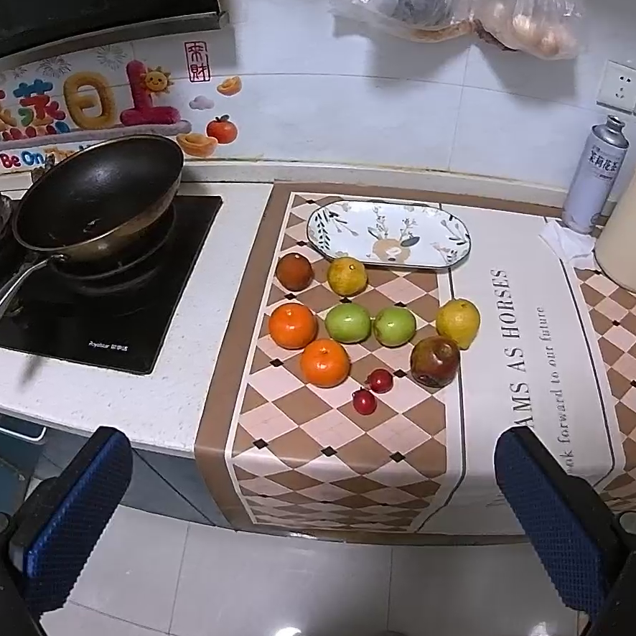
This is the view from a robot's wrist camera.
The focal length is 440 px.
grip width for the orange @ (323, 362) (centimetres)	6.3
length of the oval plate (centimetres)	28.3
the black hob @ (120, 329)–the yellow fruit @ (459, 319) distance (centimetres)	50.0
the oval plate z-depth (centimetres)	76.2
